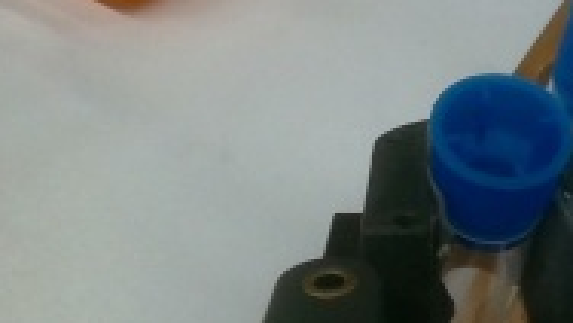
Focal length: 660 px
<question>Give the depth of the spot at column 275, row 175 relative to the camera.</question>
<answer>9.6 inches.</answer>
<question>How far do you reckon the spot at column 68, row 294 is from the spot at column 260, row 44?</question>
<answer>4.9 inches.</answer>
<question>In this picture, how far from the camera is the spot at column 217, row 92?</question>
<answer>10.7 inches.</answer>
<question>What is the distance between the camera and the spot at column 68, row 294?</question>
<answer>8.7 inches.</answer>
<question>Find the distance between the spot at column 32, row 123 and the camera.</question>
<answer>10.7 inches.</answer>
